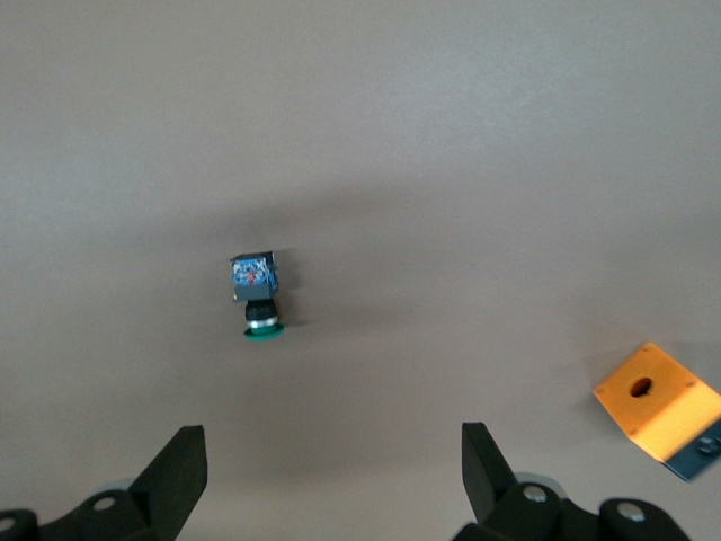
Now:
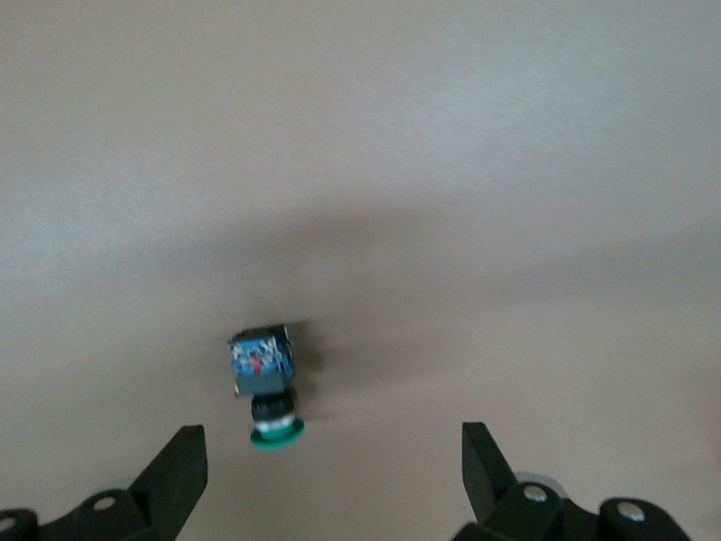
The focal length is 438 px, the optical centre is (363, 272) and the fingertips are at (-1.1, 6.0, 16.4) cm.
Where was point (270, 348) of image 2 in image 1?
[261, 266]
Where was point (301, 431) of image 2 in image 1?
[282, 330]
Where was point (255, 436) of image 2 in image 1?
[247, 332]
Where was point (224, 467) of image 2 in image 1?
[223, 360]
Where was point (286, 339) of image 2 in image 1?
[273, 262]
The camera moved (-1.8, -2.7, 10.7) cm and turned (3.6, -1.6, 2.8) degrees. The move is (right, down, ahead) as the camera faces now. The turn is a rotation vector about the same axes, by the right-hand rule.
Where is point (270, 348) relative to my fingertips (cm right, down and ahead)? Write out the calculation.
Match in image 1: (261, 266)
Lens distortion: small
Without the rotation = (261, 266) rotated by (-3.6, 1.6, -2.8) degrees = (274, 298)
Shift in y = 298 - 348 = -50 px
Pixels from centre = 298 - 272 = 26 px
Depth = (focal length * move down - pixels from centre * move ahead) / shift = (438 * (-2.7) - 26 * 10.7) / (-50) = (-1182.6 - 278.2) / (-50) = -1460.8 / (-50) = 29.2 cm
Right of the camera = (x - centre x) * depth / focal length = (270 - 363) * 29.2 / 438 = -6.2 cm
Down from the camera = (y - centre y) * depth / focal length = (348 - 272) * 29.2 / 438 = 5.1 cm
Offset = (right, down, depth) - fingertips = (-6.2, 5.1, 29.2) - (-1.1, 6.0, 16.4) = (-5.1, -0.9, 12.8) cm
Would the fingertips close on that exact spot? no
